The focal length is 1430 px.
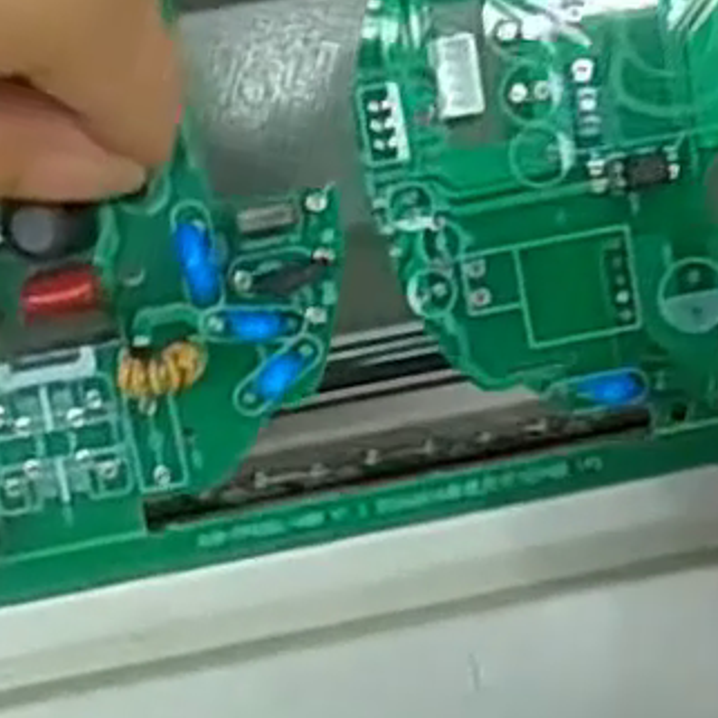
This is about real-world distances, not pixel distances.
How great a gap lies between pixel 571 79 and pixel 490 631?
0.247 feet

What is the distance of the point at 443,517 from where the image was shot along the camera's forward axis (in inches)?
7.71

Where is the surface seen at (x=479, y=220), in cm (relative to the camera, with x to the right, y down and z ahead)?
(1.7, -1.9, 19.5)

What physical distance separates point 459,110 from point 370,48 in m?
0.015

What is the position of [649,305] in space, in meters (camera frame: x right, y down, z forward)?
(0.040, -0.007, 0.198)

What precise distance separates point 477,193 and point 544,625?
0.194ft

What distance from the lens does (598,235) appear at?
7.71 inches

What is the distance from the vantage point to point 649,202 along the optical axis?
195 mm

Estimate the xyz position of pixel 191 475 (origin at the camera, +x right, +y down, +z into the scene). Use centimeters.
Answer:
(-2.3, 1.6, 19.7)

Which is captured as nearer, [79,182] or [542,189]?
[79,182]

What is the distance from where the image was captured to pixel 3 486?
195 mm

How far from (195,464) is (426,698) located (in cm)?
4.5

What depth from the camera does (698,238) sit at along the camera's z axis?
19.7 cm

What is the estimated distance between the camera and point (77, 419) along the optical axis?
7.69 inches

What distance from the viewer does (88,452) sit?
196 millimetres

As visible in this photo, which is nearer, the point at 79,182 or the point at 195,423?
the point at 79,182

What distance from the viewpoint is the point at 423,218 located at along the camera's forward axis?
0.194 metres

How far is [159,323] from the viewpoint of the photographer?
0.195 meters

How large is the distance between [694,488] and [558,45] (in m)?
0.063

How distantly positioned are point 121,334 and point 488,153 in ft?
0.181

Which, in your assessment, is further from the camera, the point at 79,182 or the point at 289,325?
the point at 289,325
